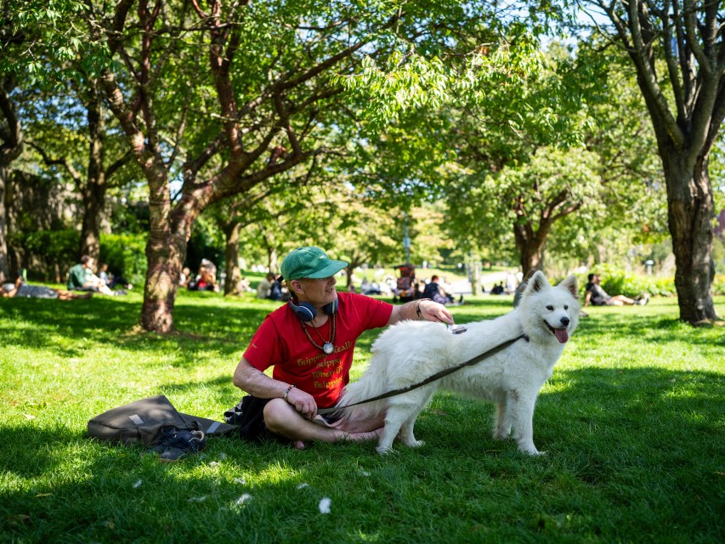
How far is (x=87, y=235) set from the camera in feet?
61.9

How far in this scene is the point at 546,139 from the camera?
10.3 meters

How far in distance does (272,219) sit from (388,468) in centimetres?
2178

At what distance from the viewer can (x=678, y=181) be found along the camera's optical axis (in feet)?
38.6

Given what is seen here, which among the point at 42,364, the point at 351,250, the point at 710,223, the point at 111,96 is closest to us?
the point at 42,364

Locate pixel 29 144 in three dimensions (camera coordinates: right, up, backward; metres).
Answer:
(-11.49, 4.42, -19.76)

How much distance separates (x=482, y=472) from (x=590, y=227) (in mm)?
19397

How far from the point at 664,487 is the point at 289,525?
222 cm

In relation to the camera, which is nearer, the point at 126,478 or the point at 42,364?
the point at 126,478

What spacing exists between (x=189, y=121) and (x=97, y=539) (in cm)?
1407

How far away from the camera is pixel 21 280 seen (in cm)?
1666

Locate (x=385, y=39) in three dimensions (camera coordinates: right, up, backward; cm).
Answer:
(37, 368, -890)

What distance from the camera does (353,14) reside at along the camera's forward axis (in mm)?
9837

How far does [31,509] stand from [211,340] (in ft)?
25.0

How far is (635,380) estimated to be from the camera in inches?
264

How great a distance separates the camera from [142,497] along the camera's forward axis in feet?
10.9

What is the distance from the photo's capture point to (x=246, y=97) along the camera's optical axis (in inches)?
518

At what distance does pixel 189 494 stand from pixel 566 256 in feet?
128

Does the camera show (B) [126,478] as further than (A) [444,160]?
No

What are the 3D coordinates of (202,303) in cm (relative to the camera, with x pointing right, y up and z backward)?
(-552, -110, -1961)

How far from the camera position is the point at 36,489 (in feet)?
11.2

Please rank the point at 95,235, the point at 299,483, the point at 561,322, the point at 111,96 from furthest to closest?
the point at 95,235, the point at 111,96, the point at 561,322, the point at 299,483

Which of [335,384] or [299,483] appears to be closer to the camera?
[299,483]
